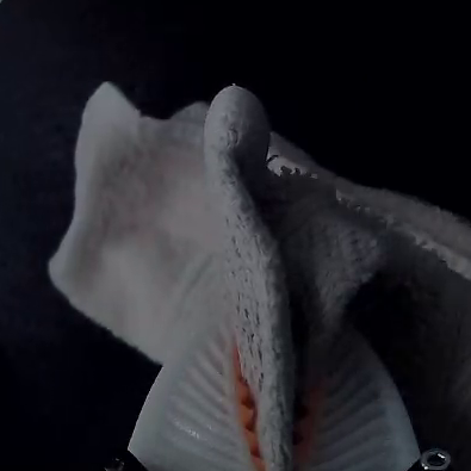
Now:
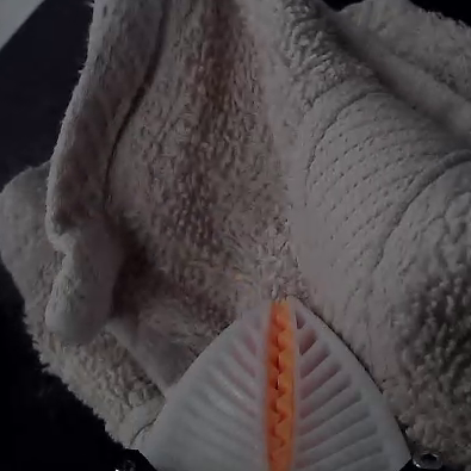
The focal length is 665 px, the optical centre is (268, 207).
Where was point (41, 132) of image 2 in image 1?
out of view
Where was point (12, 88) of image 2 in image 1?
out of view
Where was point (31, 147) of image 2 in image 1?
out of view
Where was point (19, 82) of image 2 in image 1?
out of view
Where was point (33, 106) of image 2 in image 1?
out of view
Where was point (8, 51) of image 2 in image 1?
out of view
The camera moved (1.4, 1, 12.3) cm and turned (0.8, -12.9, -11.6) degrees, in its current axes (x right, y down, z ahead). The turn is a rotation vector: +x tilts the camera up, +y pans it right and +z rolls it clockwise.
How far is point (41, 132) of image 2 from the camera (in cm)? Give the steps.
In image 1: out of view, so can't triangulate
Depth ≈ 27.8 cm
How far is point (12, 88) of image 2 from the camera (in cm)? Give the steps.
In image 1: out of view, so can't triangulate
Depth ≈ 34.1 cm
